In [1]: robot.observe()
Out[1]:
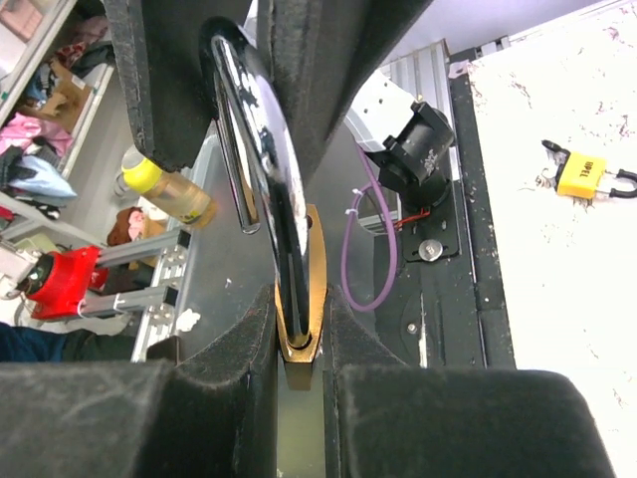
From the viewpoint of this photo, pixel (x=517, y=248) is 445 mm away.
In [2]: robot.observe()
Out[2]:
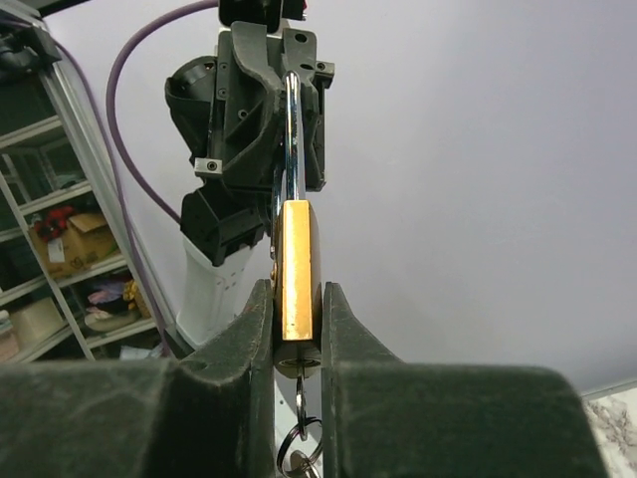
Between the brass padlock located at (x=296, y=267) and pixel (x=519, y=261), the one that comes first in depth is the brass padlock located at (x=296, y=267).
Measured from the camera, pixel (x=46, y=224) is 2013 mm away.
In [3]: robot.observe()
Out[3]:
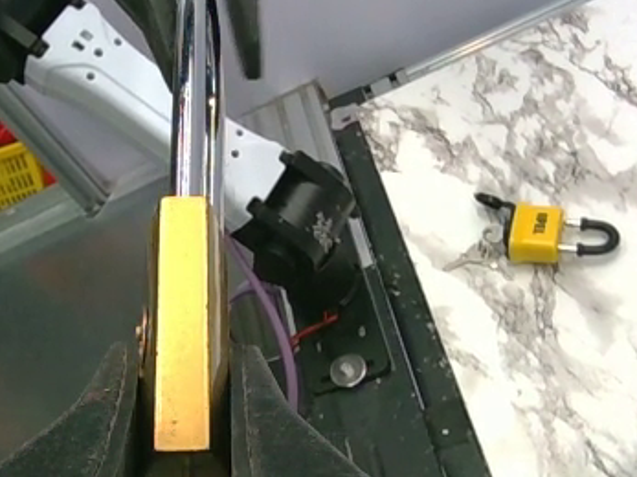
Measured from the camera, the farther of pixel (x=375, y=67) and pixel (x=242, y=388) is pixel (x=375, y=67).
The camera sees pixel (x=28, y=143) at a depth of 769 mm.
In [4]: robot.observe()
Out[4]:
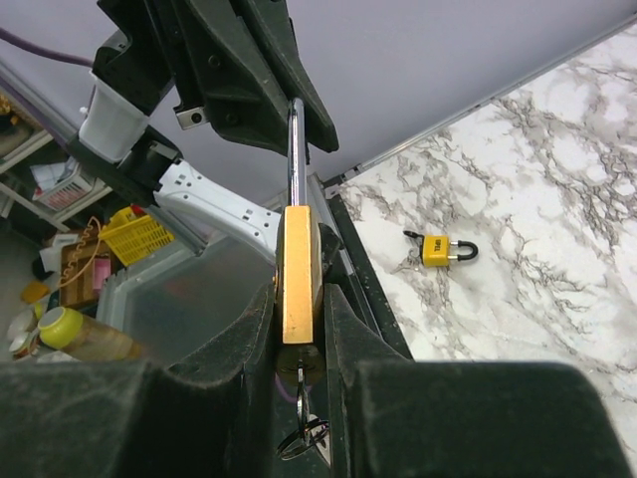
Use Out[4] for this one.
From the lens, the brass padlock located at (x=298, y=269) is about 112 mm away.
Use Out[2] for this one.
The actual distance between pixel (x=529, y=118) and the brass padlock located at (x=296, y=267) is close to 663 mm.
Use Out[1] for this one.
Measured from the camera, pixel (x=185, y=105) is 82 mm away.
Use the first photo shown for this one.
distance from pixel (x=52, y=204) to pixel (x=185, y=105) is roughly 1944 mm
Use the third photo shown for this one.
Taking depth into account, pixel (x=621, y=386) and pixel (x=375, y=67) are 461 mm apart.
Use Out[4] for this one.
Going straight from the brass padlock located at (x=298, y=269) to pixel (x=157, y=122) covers 660 mm.
